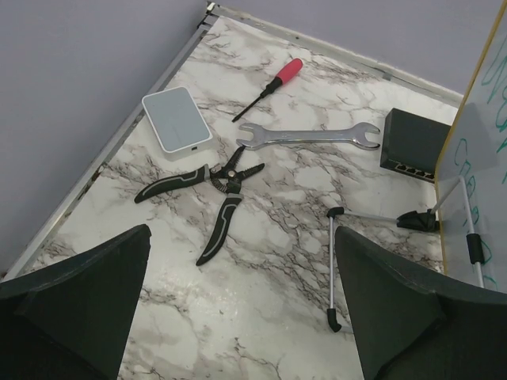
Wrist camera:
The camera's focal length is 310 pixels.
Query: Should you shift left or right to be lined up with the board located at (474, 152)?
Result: The answer is right.
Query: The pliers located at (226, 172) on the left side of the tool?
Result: yep
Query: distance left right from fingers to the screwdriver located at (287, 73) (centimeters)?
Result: It's 5.9 centimeters right.
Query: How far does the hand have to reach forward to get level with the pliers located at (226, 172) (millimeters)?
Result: Approx. 213 millimeters.
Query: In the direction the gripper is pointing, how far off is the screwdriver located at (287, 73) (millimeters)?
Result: 393 millimeters along the approach axis.
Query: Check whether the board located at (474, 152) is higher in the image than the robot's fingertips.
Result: Yep.
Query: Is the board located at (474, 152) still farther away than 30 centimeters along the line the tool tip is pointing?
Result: nope
